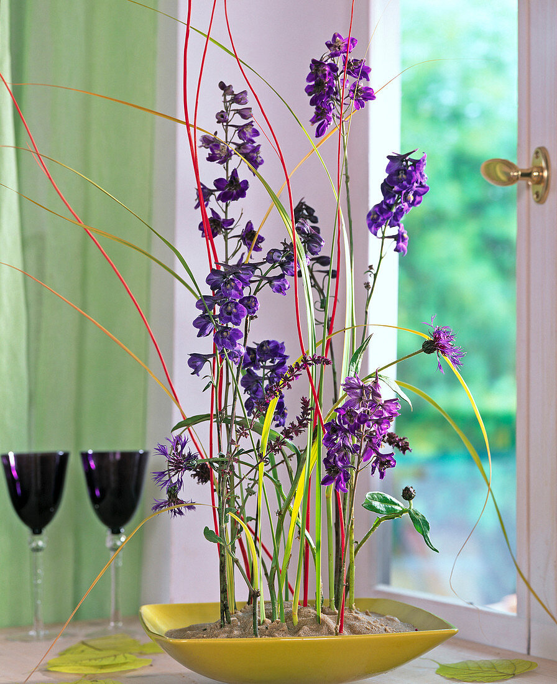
The real-world length of the green leaf on table seen at column 96, row 663 comes to approximately 0.103 meters.
The real-world length of the purple delphinium flower seen at column 358, row 433 comes to approximately 0.104 meters.
The real-world length of the wine glass stem seen at column 36, row 582 comes to approximately 0.114 meters.
The real-world length of the wine glass seen at column 114, row 505 comes to approximately 0.201 meters.
Edge to edge, the purple delphinium flower seen at column 358, row 433 spans 0.062 meters.
Of the two, the wine glass stem seen at column 36, row 582 and the purple delphinium flower seen at column 358, row 433, the one nearest the camera is the purple delphinium flower.
